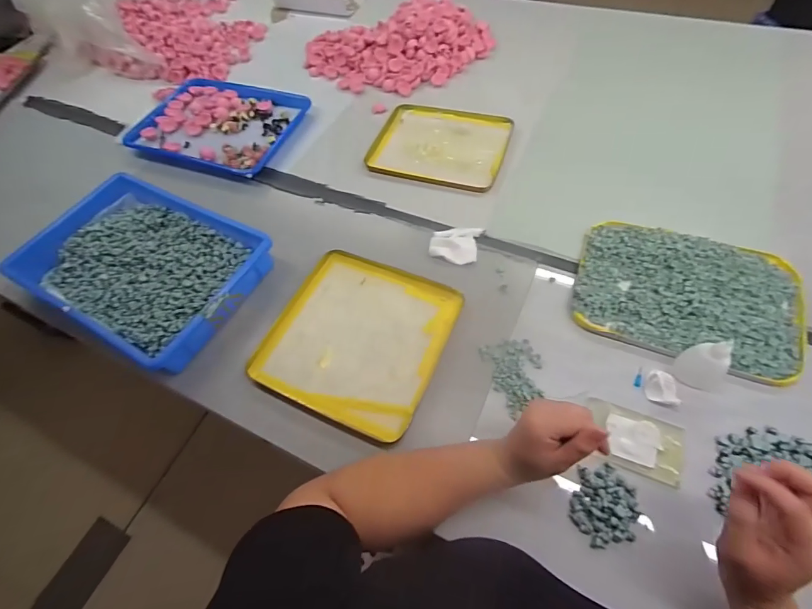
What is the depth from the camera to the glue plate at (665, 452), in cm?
46.4
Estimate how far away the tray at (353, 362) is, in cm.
57.4
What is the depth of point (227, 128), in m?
0.847
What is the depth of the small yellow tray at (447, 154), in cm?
77.7
